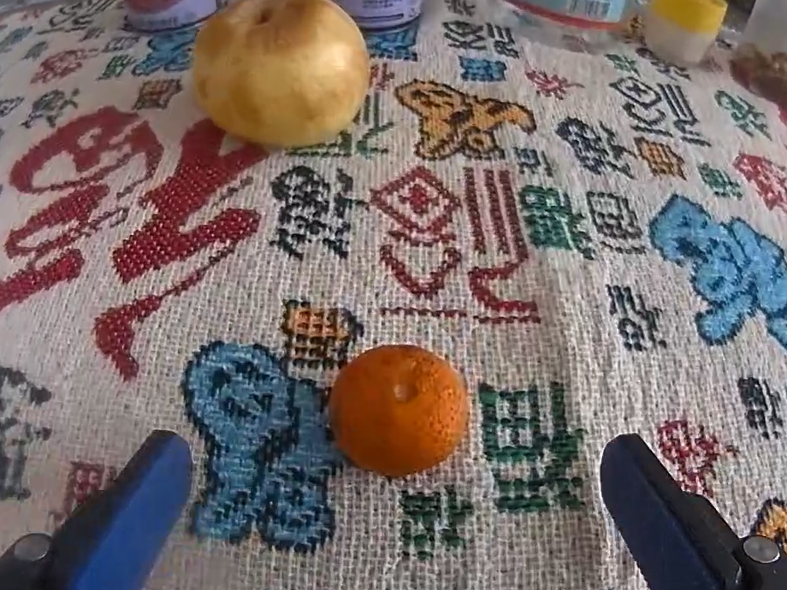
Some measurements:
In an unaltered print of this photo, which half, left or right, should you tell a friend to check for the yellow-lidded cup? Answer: right
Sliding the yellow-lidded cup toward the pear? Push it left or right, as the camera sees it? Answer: left
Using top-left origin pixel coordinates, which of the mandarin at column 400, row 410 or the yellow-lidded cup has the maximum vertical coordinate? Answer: the mandarin
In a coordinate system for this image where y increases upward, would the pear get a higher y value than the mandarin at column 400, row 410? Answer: yes
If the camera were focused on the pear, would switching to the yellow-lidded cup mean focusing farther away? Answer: yes
